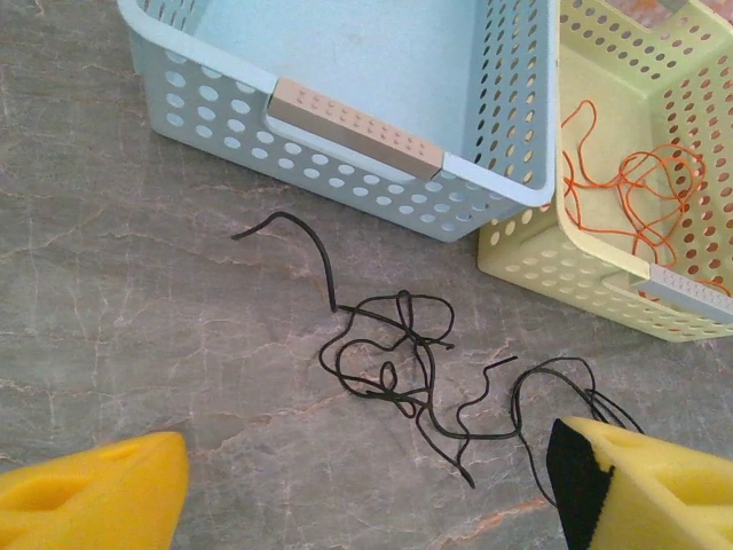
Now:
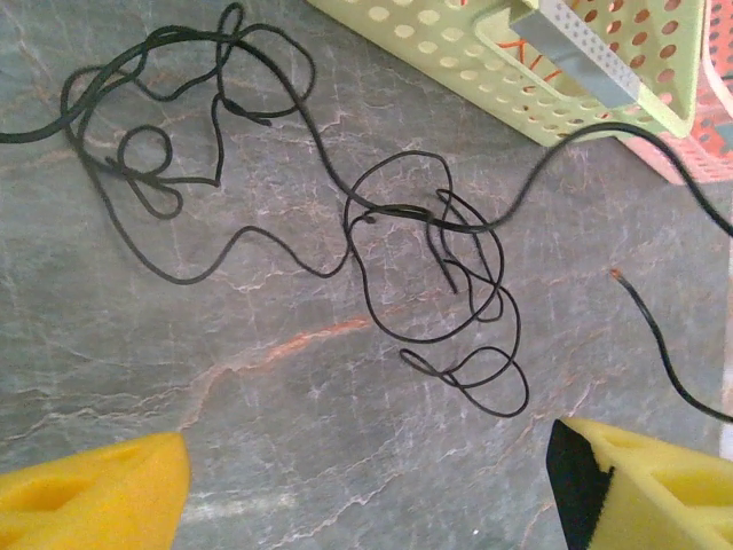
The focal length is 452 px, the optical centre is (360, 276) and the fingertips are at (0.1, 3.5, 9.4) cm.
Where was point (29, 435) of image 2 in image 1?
out of view
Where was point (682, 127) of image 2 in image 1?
out of view
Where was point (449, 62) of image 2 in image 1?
[583, 296]
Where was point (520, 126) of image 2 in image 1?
[647, 330]
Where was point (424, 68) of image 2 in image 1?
[563, 299]
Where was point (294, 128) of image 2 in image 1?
[480, 354]
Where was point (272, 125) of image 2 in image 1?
[465, 354]
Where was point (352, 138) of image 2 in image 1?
[517, 355]
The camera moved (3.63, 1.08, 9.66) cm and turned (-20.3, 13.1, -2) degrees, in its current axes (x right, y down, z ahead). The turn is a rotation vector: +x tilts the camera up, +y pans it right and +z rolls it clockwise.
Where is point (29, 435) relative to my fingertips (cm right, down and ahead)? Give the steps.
Match in image 1: out of view, so can't triangulate
Estimated depth ~ 13.9 cm
Right of the camera ~ -10.3 cm
Down from the camera ~ 5.0 cm
Offset = (right, down, depth) - fingertips = (-10.3, 5.0, 13.9) - (0.1, 3.5, 9.4) = (-10.4, 1.5, 4.5) cm
Would the fingertips close on that exact spot? no
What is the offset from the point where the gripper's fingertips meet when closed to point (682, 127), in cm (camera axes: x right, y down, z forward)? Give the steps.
Match in image 1: out of view, so can't triangulate
Estimated depth ~ 23.1 cm
Right of the camera ~ 16.6 cm
Down from the camera ~ -7.7 cm
Offset = (right, down, depth) - fingertips = (16.6, -7.7, 23.1) - (0.1, 3.5, 9.4) = (16.5, -11.2, 13.7) cm
Would the fingertips close on that exact spot? no
